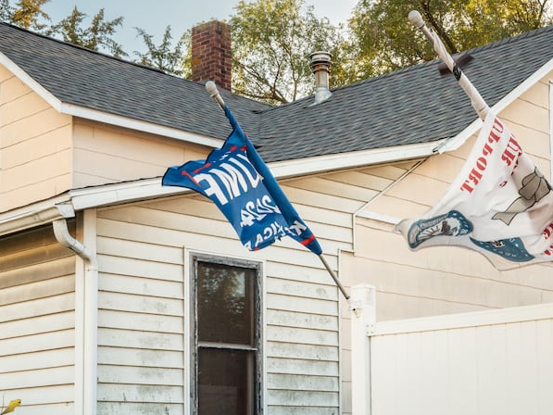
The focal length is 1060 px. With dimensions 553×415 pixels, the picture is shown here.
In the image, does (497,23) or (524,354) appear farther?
(497,23)

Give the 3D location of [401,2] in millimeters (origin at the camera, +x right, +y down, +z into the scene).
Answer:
(3342, -5482, 28268)

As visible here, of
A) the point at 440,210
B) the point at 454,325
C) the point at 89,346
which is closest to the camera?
the point at 440,210

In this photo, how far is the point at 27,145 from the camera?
11640mm

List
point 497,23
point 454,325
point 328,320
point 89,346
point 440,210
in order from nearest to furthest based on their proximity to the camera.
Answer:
point 440,210 → point 454,325 → point 89,346 → point 328,320 → point 497,23

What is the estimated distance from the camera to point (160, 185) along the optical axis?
29.5ft

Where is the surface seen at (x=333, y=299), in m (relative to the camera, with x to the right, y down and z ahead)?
(0.58, 0.94, 10.76)

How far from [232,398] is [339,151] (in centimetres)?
317

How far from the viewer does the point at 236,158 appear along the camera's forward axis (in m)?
7.42

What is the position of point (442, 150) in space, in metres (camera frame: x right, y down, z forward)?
(1.71, -0.59, 10.84)

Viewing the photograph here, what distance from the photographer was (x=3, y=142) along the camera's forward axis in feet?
39.4

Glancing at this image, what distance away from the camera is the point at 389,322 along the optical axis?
23.2 feet

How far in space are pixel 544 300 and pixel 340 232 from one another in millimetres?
2941

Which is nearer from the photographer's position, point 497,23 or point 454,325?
point 454,325

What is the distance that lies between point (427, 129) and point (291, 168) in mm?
2355

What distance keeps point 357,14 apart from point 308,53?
6.67 ft

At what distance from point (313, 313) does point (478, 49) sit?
15.8ft

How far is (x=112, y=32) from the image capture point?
28.7m

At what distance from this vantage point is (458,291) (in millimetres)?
11334

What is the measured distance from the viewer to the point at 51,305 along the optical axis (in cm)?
968

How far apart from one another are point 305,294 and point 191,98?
4372 mm

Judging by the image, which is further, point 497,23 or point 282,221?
point 497,23

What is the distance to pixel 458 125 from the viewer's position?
11167 millimetres
